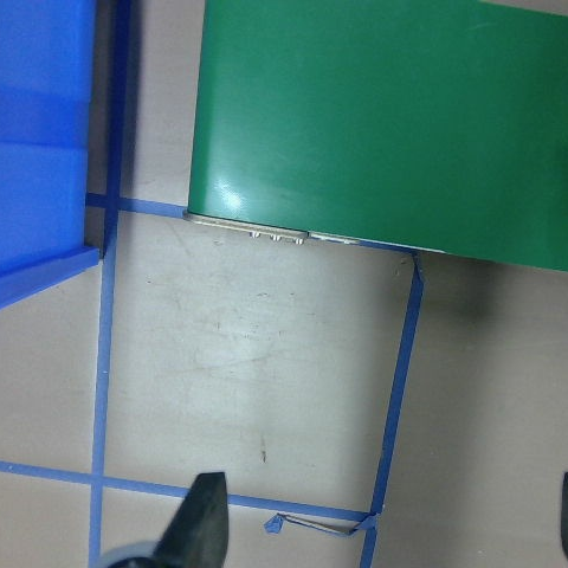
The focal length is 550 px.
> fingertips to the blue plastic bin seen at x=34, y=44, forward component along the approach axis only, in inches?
6.9 inches
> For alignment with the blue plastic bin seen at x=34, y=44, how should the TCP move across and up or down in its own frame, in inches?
left: 7.8 inches, up: 7.1 inches
